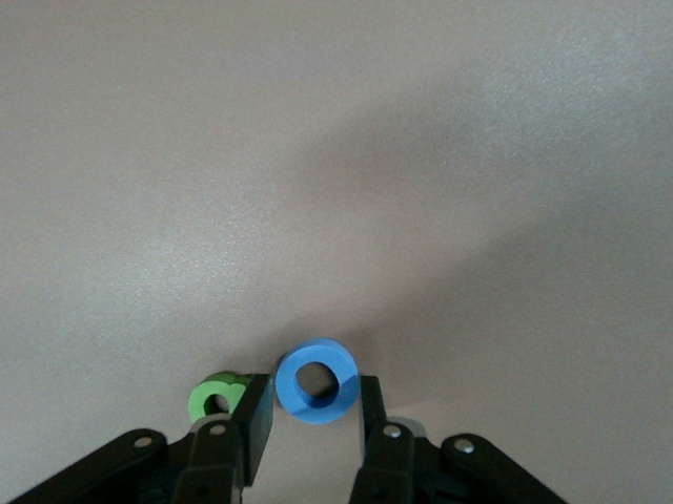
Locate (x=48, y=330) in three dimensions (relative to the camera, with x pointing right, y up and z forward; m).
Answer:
(-0.121, -0.031, 0.167)

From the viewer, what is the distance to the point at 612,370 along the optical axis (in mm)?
163

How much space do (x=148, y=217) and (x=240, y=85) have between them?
0.206ft

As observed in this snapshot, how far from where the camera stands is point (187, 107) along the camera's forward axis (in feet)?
0.51

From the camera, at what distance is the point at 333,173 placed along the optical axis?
0.515 ft

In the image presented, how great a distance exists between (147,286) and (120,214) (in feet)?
0.10

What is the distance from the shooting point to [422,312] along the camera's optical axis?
0.532ft

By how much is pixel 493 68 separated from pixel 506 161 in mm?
35

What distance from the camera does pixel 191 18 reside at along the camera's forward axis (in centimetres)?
15.2

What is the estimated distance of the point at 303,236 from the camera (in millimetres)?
160

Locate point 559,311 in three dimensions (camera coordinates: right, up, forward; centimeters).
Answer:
(8.7, -2.2, 16.1)

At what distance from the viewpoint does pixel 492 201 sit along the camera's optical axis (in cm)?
15.7

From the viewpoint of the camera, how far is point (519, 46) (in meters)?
0.15

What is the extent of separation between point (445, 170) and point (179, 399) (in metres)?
0.14

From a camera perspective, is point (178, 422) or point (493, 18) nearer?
point (493, 18)
